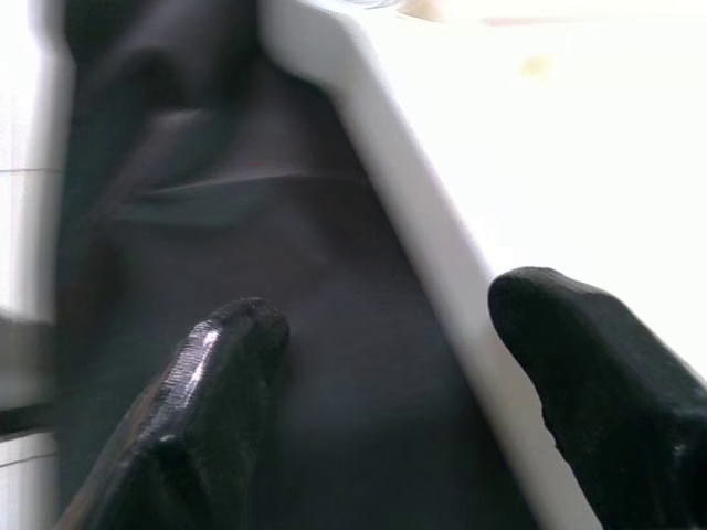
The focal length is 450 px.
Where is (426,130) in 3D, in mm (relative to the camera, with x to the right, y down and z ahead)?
(21, -38, 131)

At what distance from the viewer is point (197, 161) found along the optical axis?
15.0 centimetres

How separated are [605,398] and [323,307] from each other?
0.246ft

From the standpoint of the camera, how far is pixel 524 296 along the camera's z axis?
0.09 meters

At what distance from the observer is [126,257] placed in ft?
0.43

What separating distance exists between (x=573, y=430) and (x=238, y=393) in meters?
0.06

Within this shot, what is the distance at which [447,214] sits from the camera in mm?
117

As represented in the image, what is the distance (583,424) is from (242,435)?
55 millimetres

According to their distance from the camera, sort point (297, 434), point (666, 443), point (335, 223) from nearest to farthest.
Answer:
point (666, 443) → point (297, 434) → point (335, 223)

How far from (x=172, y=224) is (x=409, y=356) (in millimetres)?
80

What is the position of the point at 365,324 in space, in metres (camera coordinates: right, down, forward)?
(0.003, 0.018, 0.122)

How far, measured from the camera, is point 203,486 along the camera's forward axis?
6.1cm

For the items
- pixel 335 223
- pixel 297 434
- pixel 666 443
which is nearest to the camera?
pixel 666 443

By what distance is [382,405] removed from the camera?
0.11 metres

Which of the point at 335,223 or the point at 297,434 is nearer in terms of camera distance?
the point at 297,434

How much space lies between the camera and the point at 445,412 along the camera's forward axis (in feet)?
0.36

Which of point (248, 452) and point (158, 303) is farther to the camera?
point (158, 303)

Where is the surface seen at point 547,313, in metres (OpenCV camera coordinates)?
(0.035, 0.010, 0.081)

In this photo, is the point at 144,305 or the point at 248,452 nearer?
the point at 248,452

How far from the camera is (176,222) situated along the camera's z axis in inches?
5.36

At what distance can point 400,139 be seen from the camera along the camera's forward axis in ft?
0.44

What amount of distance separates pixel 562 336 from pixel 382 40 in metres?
0.12
